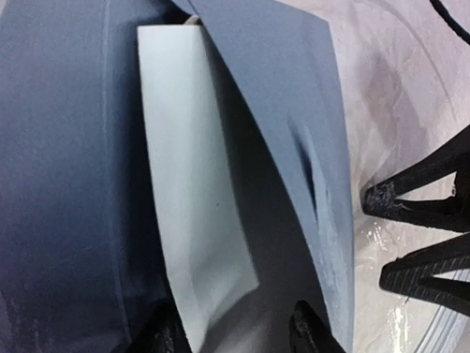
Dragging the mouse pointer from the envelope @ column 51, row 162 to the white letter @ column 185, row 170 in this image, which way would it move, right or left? right
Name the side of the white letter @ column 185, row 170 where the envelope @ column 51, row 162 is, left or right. left
